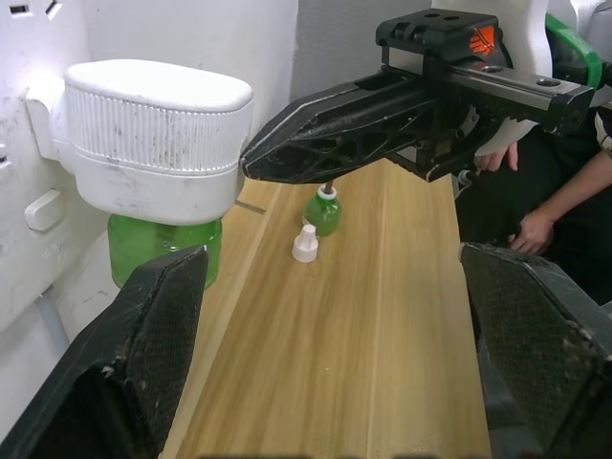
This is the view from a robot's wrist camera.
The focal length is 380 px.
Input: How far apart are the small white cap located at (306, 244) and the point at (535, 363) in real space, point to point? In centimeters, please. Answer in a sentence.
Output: In the real scene, the small white cap located at (306, 244) and the point at (535, 363) are separated by 34.1cm, point to point.
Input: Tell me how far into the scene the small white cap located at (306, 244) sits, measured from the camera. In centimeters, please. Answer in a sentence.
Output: The small white cap located at (306, 244) sits 40.9cm from the camera.
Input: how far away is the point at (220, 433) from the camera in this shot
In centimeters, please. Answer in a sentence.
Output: Judging by eye, the point at (220, 433) is 28.4cm from the camera.
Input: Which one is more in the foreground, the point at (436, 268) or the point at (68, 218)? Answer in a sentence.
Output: Comparing the point at (436, 268) with the point at (68, 218), the nearer to the camera is the point at (68, 218).
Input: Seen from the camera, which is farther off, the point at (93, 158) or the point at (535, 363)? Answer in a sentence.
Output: For the point at (93, 158) versus the point at (535, 363), the deeper object is the point at (93, 158).
